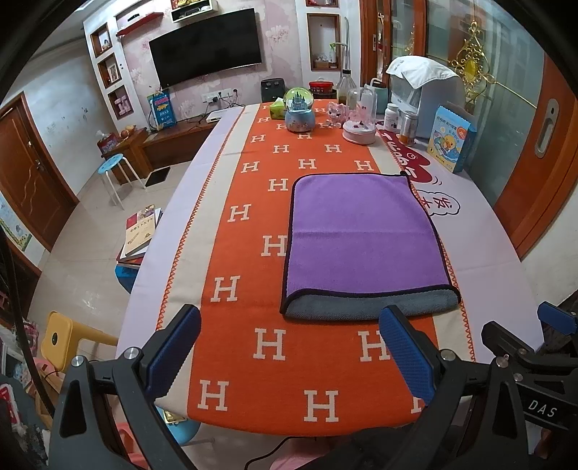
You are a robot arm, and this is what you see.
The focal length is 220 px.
**Quick one: depth of the point at x=110, y=308? Give it in inches. Return JSON.**
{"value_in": 44.6}

**Need the closer of the point at x=300, y=198 and the point at x=185, y=81 to the camera. Return JSON.**
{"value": "point at x=300, y=198"}

**The point at x=131, y=218 is it farther from camera than the point at x=339, y=401? Return JSON.**
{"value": true}

**How far does the camera sit from the point at x=369, y=265? Give it in inches. Return JSON.**
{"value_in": 13.9}

**distance from camera to the point at x=358, y=241? Give it in inches. Return JSON.**
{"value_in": 15.1}

